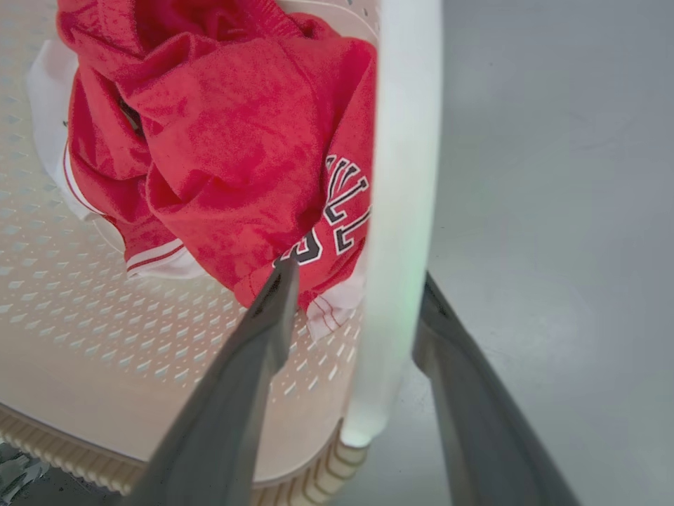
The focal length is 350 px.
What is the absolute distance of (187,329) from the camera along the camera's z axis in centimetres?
21.8

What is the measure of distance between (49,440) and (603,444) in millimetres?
335

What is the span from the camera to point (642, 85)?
0.625 feet

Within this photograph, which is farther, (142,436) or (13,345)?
(13,345)

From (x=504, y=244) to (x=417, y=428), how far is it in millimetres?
176

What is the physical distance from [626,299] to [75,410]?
1.040 ft

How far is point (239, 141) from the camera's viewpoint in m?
0.18

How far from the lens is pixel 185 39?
176 millimetres

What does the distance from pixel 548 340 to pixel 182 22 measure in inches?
11.75

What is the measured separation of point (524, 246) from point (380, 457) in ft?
0.75

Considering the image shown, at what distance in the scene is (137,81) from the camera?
181 millimetres

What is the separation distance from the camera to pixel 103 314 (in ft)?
0.76

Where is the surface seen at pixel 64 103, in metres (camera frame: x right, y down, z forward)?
(-0.201, -0.110, 0.250)

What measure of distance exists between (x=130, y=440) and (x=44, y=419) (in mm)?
46

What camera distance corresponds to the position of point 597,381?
0.760ft

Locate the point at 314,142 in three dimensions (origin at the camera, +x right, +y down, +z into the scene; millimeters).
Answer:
(-12, -58, 181)

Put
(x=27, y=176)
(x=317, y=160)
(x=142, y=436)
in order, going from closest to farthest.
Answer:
(x=142, y=436) < (x=317, y=160) < (x=27, y=176)

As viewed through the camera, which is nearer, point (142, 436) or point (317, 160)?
point (142, 436)

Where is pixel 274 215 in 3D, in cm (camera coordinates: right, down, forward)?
(-3.3, -2.0, 18.5)

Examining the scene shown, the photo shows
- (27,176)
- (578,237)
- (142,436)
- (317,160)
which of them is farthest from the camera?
(27,176)

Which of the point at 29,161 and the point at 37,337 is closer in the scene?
the point at 37,337

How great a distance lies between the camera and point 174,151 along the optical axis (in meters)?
0.18

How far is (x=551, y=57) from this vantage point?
0.20 meters
